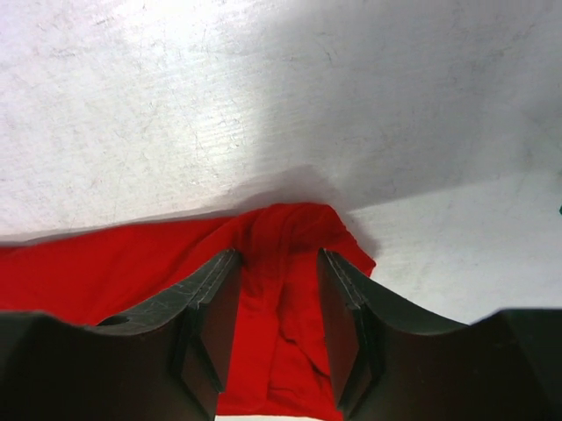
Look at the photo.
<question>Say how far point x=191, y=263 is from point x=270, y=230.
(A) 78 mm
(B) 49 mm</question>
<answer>B</answer>
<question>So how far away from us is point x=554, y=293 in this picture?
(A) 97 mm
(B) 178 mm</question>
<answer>B</answer>
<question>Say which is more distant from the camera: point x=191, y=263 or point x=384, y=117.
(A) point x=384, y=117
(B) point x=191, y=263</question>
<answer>B</answer>
